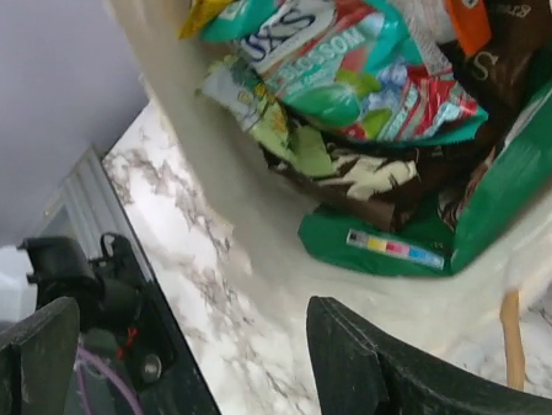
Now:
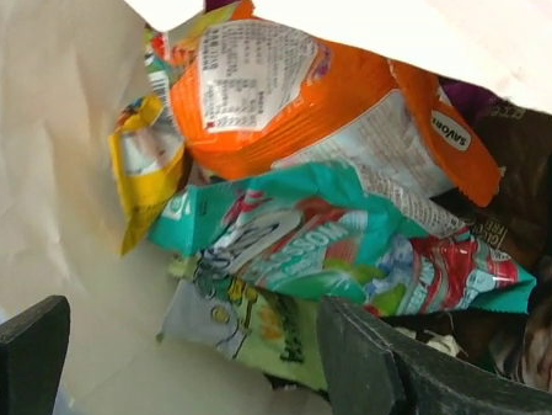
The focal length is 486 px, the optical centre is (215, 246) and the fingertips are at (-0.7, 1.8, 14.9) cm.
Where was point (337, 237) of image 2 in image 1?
[354, 44]
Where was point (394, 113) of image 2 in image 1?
out of view
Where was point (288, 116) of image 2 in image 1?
out of view
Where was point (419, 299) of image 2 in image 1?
[399, 123]
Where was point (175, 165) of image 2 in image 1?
out of view
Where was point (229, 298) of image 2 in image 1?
[254, 92]
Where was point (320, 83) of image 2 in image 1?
out of view
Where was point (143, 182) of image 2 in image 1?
out of view
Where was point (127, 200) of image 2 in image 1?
out of view
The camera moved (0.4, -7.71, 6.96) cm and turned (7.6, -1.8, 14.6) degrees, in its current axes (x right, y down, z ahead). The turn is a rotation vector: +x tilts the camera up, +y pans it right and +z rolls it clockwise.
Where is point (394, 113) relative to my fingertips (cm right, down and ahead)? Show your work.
Match in image 1: out of view, so can't triangulate
Depth: about 17.8 cm
Right of the camera = (x - centre x) * depth / focal length = (394 - 215) * 17.8 / 486 = 6.6 cm
Down from the camera = (y - centre y) * depth / focal length = (113 - 246) * 17.8 / 486 = -4.9 cm
From the fingertips = (right, down, depth) - fingertips = (6.6, -4.9, 17.8) - (-0.7, 1.8, 14.9) = (7.3, -6.7, 2.9) cm
Would closing now pinch that exact spot? no
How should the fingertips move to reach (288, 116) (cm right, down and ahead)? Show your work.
Match in image 1: out of view, so can't triangulate
Depth: about 18.1 cm
Right of the camera = (x - centre x) * depth / focal length = (288 - 215) * 18.1 / 486 = 2.7 cm
Down from the camera = (y - centre y) * depth / focal length = (116 - 246) * 18.1 / 486 = -4.8 cm
From the fingertips = (right, down, depth) - fingertips = (2.7, -4.8, 18.1) - (-0.7, 1.8, 14.9) = (3.4, -6.6, 3.2) cm
Would closing now pinch that exact spot? no
